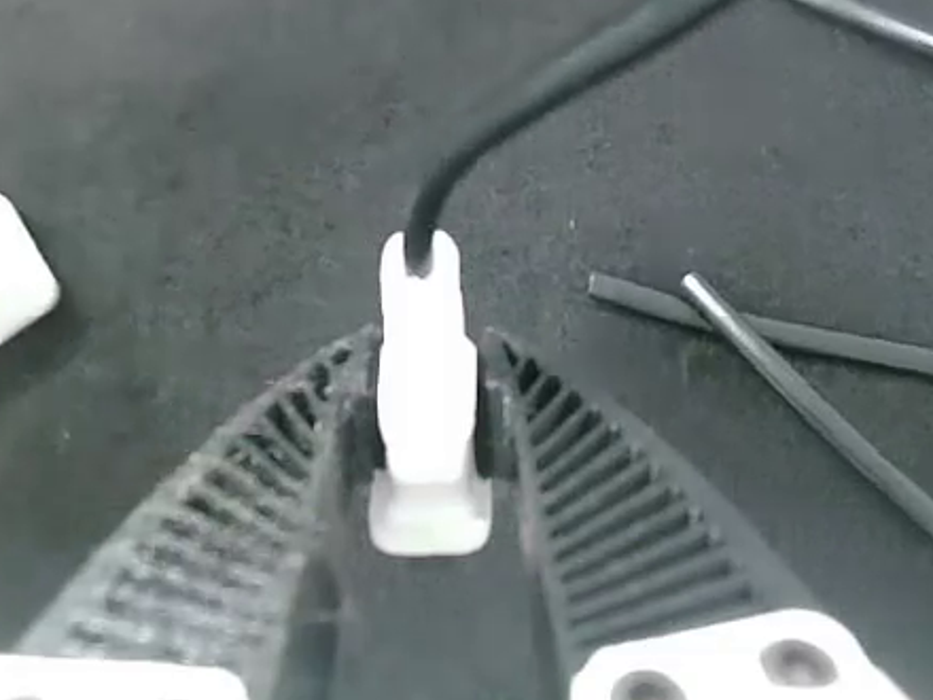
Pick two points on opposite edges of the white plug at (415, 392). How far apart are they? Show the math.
Physical span ≈ 1.2 cm
Edges: (378, 392), (476, 392)
Span in pixels = 476 - 378 = 98 px
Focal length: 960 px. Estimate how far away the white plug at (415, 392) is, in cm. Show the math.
Distance from the camera = focal length × physical span / span in pixels = 960 × 1.2 / 98 = 11.8 cm
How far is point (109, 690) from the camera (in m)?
0.074
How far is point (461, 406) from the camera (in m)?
0.122
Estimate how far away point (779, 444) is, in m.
0.173
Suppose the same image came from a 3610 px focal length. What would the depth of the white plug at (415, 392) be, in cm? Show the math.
Distance from the camera = focal length × physical span / span in pixels = 3610 × 1.2 / 98 = 44.2 cm
